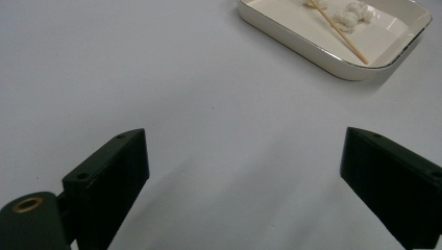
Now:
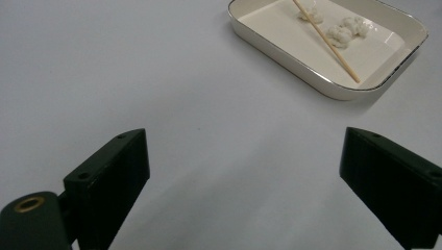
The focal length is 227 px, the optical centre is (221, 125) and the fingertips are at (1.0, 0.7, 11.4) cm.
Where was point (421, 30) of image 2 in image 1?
[425, 15]
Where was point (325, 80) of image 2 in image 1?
[337, 59]
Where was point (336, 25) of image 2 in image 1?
[341, 10]
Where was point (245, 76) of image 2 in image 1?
[255, 59]
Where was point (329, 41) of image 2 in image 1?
[336, 26]
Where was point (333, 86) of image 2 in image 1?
[344, 65]
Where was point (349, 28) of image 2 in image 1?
[355, 13]
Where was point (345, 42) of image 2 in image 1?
[352, 25]
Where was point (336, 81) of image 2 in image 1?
[347, 60]
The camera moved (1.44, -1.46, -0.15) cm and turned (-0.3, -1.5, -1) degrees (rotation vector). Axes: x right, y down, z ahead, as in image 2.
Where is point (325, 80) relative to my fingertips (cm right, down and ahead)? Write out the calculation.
Match in image 1: (337, 59)
Lens distortion: small
Corrected for the turn = (337, 59) rotated by (0.3, 1.5, 1) degrees = (346, 59)
Parallax in x = 346 - 325 = 21 px
Pixels from centre = 346 - 221 = 125 px
Depth = (focal length * move right - pixels from centre * move ahead) / parallax = (227 * 1.44 - 125 * (-0.15)) / 21 = (326.88 - (-18.75)) / 21 = 345.63 / 21 = 16.5 cm
Right of the camera = (x - centre x) * depth / focal length = (325 - 221) * 16.5 / 227 = 7.6 cm
Down from the camera = (y - centre y) * depth / focal length = (80 - 125) * 16.5 / 227 = -3.3 cm
Offset = (right, down, depth) - fingertips = (7.6, -3.3, 16.5) - (1.0, 0.7, 11.4) = (6.6, -4.0, 5.1) cm
Would the fingertips close on that exact spot? no
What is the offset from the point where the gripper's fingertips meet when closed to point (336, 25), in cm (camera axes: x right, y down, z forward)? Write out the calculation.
Match in image 1: (341, 10)
Lens distortion: small
Corrected for the turn = (341, 10) rotated by (0.3, 1.5, 1) degrees = (351, 9)
Parallax in y = 9 - 25 = -16 px
Pixels from centre = 9 - 125 = -116 px
Depth = (focal length * move down - pixels from centre * move ahead) / parallax = (227 * (-1.46) - (-116) * (-0.15)) / (-16) = (-331.42 - 17.4) / (-16) = -348.82 / (-16) = 21.8 cm
Right of the camera ≈ 11.2 cm
Down from the camera ≈ -9.7 cm
Offset = (right, down, depth) - fingertips = (11.2, -9.7, 21.8) - (1.0, 0.7, 11.4) = (10.2, -10.4, 10.4) cm
Would the fingertips close on that exact spot? no
